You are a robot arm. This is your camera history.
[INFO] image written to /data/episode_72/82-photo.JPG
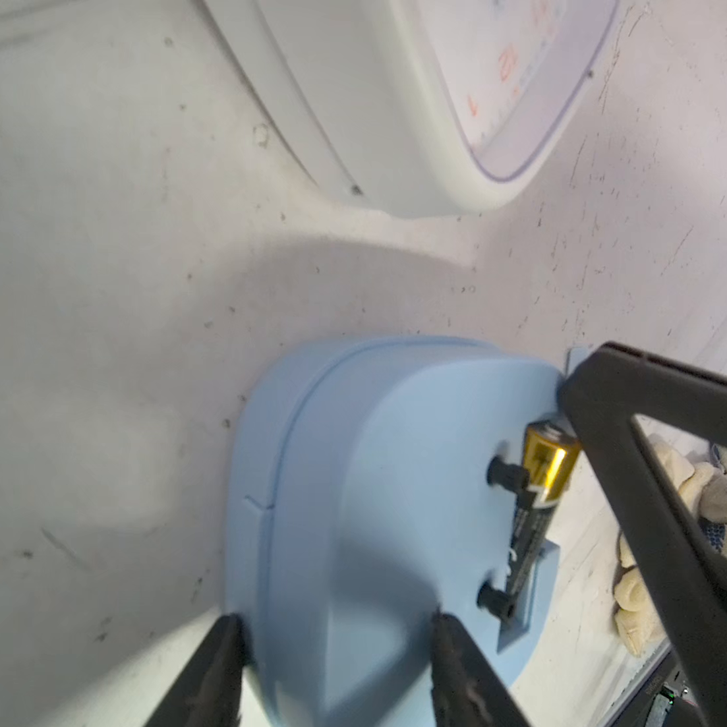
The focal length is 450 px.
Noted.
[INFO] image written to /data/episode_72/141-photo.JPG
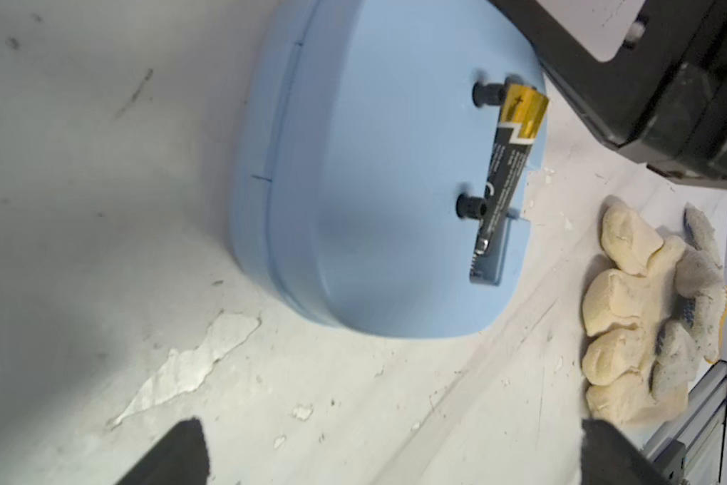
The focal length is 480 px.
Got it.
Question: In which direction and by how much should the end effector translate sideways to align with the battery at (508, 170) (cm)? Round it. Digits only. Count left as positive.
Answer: -3

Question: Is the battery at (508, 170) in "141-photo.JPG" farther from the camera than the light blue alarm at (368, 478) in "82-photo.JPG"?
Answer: yes

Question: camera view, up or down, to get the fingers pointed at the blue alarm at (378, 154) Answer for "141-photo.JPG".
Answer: up

